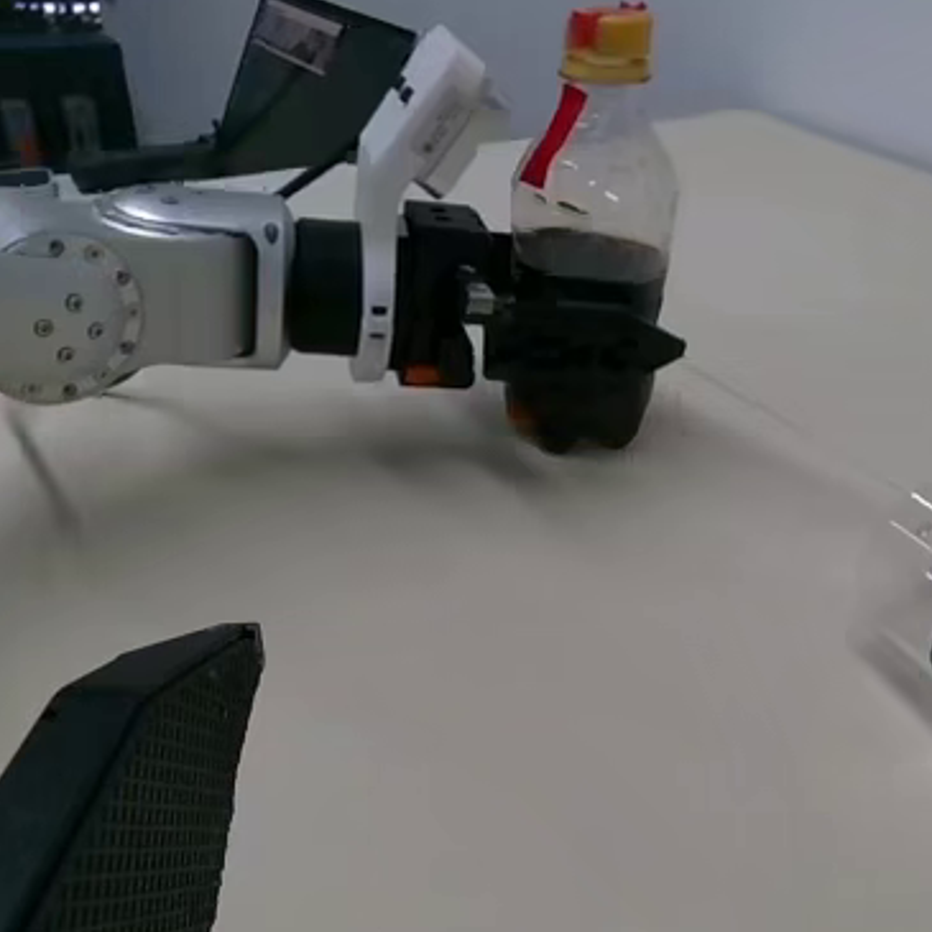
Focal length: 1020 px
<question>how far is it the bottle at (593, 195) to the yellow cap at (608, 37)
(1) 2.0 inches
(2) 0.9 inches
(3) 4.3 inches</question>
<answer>(1)</answer>
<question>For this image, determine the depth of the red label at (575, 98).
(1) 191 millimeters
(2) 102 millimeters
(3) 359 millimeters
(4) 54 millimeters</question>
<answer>(3)</answer>
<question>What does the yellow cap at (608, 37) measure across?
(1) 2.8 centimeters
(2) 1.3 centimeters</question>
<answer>(1)</answer>
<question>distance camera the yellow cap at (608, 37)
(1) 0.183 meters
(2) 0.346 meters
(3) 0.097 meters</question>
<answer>(2)</answer>
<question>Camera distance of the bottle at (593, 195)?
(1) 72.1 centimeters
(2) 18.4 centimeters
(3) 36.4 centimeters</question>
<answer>(3)</answer>
